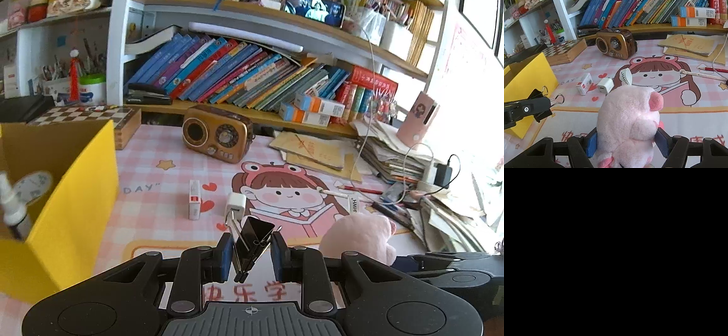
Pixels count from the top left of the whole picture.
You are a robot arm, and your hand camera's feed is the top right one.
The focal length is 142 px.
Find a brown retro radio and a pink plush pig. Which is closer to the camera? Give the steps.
Brown retro radio: at (616, 43), depth: about 39.6 cm
Pink plush pig: at (630, 122), depth: about 11.6 cm
Comparison: 11.6 < 39.6
Answer: pink plush pig
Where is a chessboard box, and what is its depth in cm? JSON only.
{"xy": [564, 50], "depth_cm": 51.0}
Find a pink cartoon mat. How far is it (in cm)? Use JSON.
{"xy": [670, 114], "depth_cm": 25.0}
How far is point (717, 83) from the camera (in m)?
0.279
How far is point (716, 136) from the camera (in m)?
0.194
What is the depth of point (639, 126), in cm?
11.3
